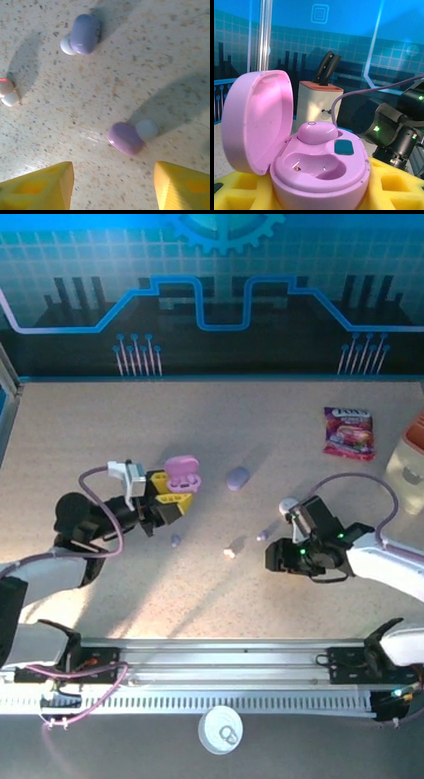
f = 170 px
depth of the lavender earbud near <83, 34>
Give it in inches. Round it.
4 in
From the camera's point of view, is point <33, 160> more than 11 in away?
Nope
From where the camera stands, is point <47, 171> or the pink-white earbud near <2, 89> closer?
Point <47, 171>
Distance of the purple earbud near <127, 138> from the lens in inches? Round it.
4 in
